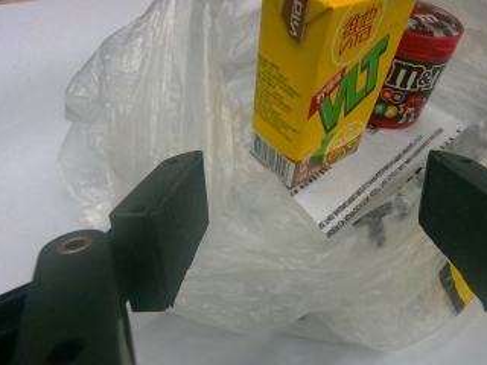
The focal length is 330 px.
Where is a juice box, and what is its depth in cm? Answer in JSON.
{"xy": [329, 41], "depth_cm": 13.6}
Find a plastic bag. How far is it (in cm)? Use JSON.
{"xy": [349, 288], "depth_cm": 12.2}
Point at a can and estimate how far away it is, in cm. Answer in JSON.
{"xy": [434, 31], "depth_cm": 20.4}
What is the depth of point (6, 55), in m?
0.25
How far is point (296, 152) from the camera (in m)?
0.18
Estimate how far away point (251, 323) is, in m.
0.11
